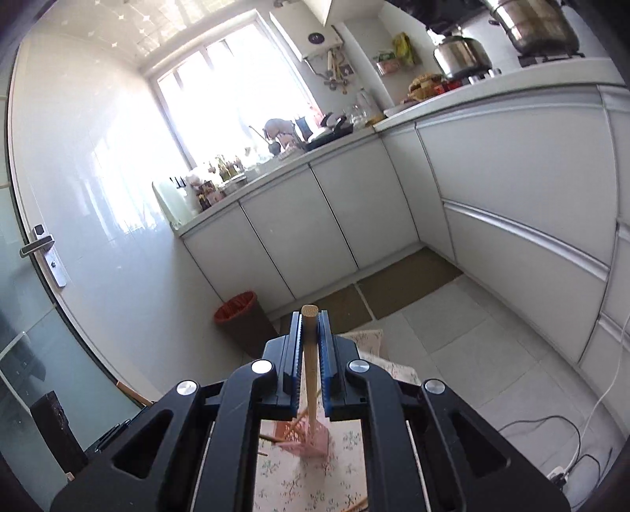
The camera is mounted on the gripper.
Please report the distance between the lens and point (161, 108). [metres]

1.432 m or so.

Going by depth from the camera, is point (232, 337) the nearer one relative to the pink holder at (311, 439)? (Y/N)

N

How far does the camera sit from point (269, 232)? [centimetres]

Depth: 124.2 cm.

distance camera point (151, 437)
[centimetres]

About 4.6 cm.

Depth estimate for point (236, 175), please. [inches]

About 63.4 in from the camera.

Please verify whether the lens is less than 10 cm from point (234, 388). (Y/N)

Y

